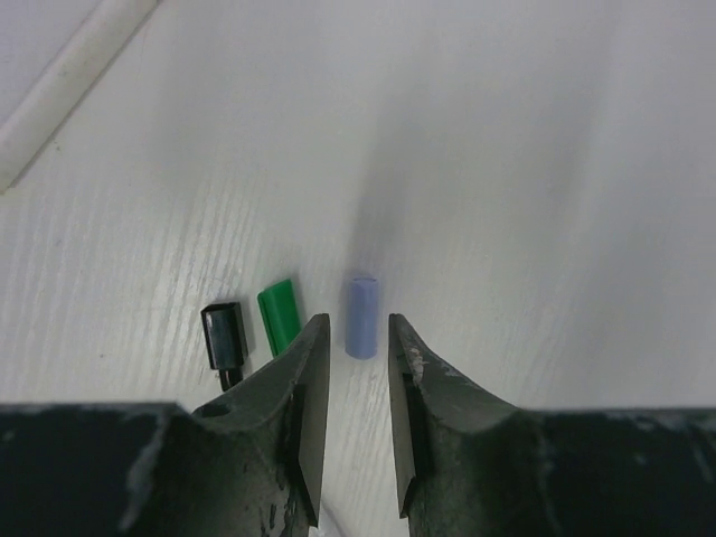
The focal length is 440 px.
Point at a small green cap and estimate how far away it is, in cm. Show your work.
Location: (276, 301)
Endpoints: (263, 322), (298, 314)
Size in pixels = √((298 − 263)² + (322 − 314)²) = 36 px
True size ≈ 1.4 cm
Depth = focal length × true size / size in pixels = 440 × 1.4 / 36 = 17.1 cm
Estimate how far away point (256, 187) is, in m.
0.164
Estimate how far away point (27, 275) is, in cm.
16.1
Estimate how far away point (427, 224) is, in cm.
17.2
